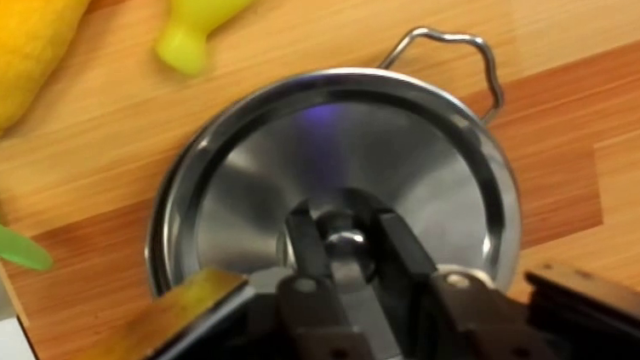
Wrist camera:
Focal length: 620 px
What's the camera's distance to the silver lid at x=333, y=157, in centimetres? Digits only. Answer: 17.6
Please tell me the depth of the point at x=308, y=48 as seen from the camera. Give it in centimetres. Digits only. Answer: 19.6
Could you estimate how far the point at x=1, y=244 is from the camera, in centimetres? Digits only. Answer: 16.5
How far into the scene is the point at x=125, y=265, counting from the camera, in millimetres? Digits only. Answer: 206
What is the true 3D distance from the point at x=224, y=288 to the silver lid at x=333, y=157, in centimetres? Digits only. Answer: 6.6
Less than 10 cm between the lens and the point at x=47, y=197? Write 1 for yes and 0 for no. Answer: 0
